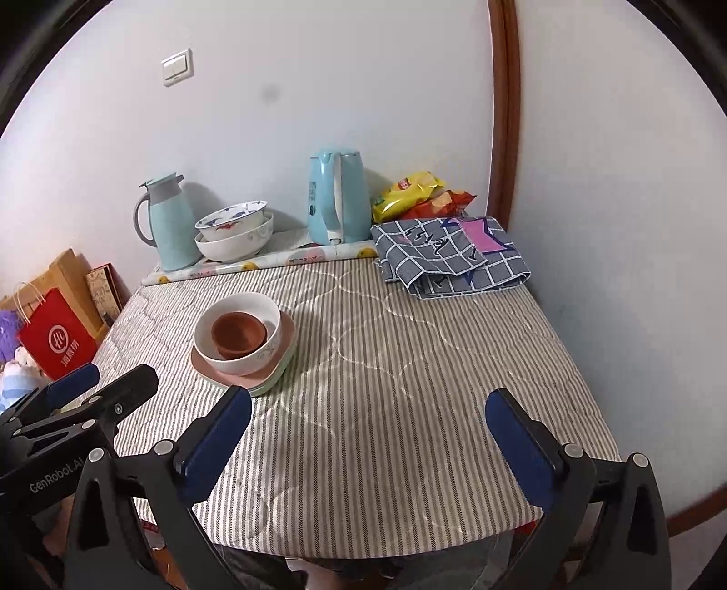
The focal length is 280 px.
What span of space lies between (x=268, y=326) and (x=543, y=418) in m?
0.38

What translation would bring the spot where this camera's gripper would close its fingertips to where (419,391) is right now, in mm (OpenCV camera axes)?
(61, 64, 202)

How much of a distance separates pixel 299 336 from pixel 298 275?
163 millimetres

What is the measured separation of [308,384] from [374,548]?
21.7cm

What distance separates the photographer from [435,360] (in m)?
0.37

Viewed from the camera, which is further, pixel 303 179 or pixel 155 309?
pixel 303 179

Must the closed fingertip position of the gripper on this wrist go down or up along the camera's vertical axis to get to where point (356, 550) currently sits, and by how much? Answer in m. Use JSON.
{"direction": "down", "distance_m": 0.195}

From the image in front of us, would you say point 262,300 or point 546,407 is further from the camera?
point 262,300

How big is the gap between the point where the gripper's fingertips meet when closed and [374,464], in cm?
18.7

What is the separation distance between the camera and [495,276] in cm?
46.8

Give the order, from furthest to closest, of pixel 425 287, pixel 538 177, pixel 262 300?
pixel 538 177
pixel 425 287
pixel 262 300

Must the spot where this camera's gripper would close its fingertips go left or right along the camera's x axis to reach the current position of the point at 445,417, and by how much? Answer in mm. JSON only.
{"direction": "right", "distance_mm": 88}

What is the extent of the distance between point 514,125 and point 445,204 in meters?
0.32

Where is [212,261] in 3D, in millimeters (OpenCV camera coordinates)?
(-384, -118, 607)

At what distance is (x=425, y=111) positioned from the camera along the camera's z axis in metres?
0.55

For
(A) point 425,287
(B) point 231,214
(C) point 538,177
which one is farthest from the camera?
(B) point 231,214

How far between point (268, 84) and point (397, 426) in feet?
2.39

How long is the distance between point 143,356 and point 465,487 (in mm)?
544

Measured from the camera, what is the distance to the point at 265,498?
23.4cm

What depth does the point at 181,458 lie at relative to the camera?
6.1 cm

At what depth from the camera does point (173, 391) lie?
33.4 centimetres

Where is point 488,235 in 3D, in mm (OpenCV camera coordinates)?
(236, -146, 507)

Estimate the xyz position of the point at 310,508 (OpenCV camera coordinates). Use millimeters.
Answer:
(-60, 203, 228)

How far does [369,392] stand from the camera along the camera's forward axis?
0.33 metres

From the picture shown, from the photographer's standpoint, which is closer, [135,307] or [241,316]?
[241,316]

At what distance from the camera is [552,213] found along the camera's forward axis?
1.621ft

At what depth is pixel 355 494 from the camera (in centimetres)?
24.1
